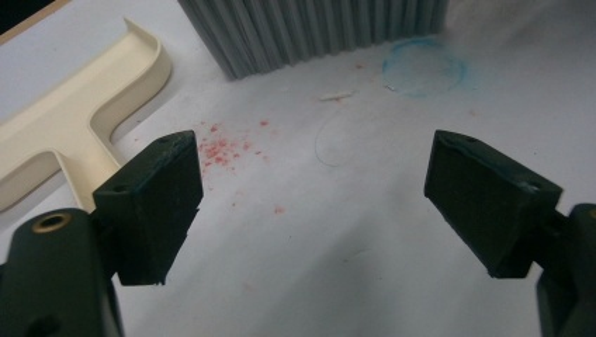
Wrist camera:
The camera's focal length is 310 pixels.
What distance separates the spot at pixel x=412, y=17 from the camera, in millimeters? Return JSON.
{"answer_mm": 183}

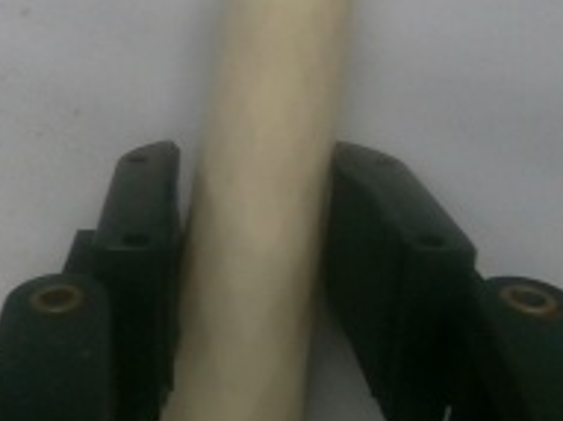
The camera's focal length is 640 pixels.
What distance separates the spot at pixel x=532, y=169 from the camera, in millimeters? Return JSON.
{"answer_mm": 122}

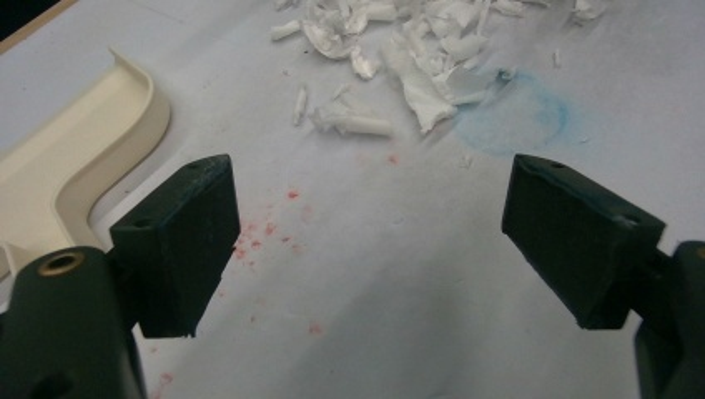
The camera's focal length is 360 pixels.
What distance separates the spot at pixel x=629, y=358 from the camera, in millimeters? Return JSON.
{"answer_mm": 101}

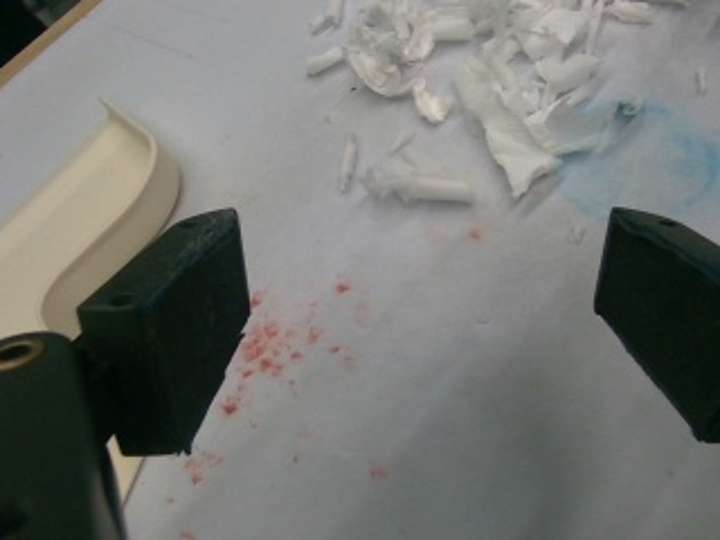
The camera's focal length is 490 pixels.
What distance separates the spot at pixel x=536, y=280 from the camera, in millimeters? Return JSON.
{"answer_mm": 137}

